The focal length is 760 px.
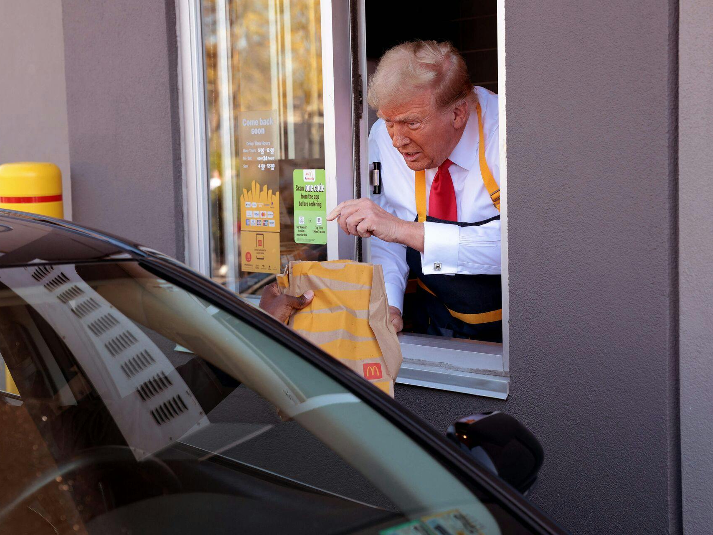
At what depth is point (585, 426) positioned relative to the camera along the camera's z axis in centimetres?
261

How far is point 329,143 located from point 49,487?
2225mm

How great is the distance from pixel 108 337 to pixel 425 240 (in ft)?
5.27

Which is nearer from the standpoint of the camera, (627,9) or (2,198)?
(627,9)

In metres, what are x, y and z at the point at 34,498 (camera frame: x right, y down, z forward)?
(-0.57, 0.41, 1.33)

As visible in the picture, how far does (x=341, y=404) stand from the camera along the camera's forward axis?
55.9 inches

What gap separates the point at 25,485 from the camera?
135 centimetres

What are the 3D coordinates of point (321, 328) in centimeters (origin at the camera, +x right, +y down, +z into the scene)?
(-11, 20, 245)

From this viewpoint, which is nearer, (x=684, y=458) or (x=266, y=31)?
(x=684, y=458)

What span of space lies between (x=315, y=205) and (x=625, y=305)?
59.1 inches

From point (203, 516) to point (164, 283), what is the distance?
0.46 m

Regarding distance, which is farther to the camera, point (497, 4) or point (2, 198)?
point (2, 198)

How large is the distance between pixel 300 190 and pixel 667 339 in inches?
69.1

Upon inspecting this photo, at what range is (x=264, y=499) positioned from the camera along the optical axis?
1.38 metres

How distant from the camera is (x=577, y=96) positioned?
99.5 inches

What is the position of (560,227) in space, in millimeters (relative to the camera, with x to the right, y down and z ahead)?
(700, -137, 2603)

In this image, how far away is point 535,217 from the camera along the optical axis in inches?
104

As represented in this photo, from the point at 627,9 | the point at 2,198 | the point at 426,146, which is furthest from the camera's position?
the point at 2,198

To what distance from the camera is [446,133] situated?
122 inches

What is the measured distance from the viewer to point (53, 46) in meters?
5.26

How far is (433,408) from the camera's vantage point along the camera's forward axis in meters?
3.01

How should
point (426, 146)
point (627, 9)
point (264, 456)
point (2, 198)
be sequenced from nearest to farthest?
point (264, 456)
point (627, 9)
point (426, 146)
point (2, 198)

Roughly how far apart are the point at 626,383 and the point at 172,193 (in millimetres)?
2288
